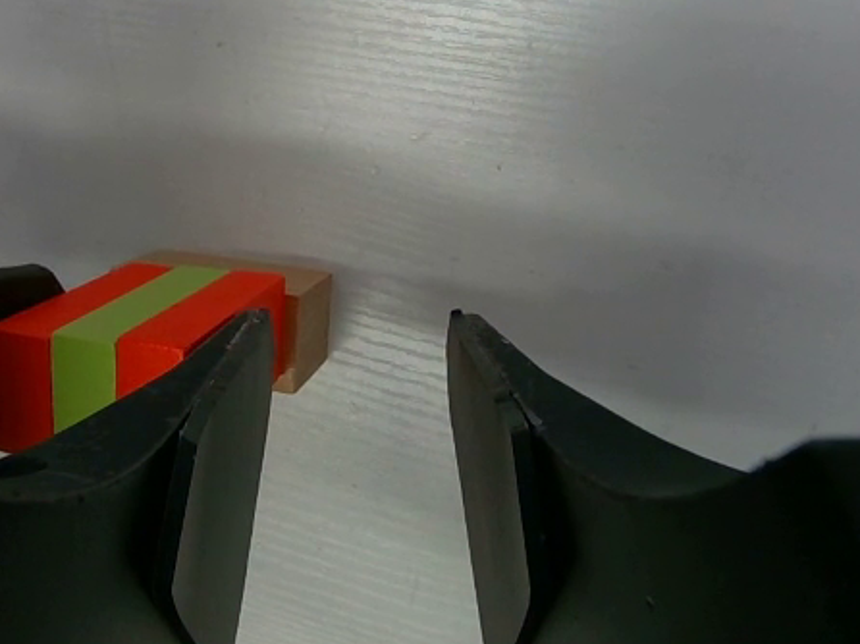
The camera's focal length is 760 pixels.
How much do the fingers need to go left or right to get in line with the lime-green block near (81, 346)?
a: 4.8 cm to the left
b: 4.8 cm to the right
a
